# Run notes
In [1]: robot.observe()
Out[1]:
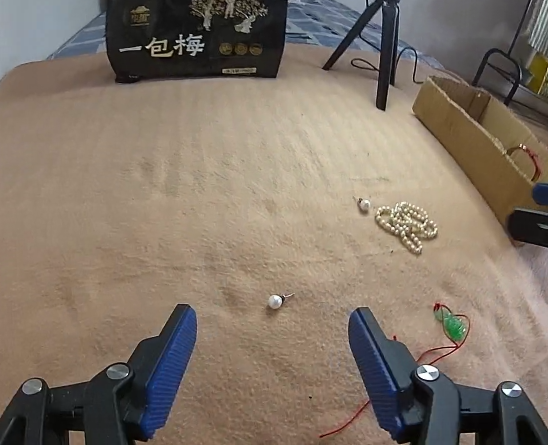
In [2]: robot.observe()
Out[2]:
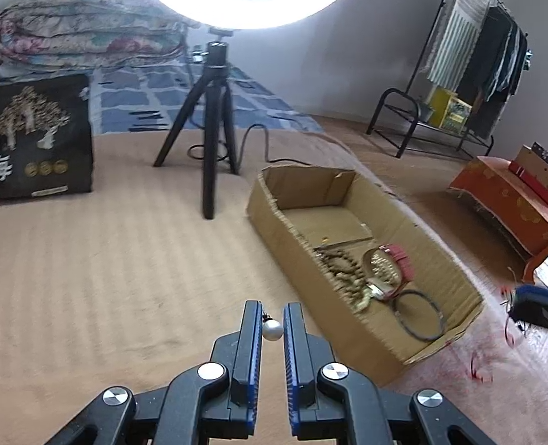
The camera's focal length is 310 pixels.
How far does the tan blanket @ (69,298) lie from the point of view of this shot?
8.7 in

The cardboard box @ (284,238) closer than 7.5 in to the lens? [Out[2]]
No

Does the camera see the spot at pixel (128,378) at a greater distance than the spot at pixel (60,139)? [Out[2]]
No

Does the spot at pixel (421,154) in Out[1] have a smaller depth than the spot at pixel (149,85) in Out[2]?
Yes

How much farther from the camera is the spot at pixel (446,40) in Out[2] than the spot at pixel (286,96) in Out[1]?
43.8 in

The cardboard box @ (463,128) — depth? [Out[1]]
11.7 in

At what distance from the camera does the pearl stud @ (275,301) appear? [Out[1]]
7.2 in

